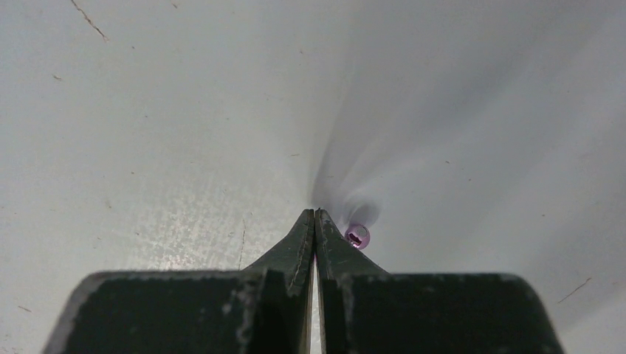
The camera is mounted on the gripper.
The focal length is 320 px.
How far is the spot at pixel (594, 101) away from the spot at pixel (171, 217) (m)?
0.19

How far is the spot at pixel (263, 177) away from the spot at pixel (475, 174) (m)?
0.10

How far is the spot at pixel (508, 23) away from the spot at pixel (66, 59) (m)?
0.16

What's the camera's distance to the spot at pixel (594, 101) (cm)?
13

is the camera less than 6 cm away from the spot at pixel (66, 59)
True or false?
false

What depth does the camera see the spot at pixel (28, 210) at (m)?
0.15

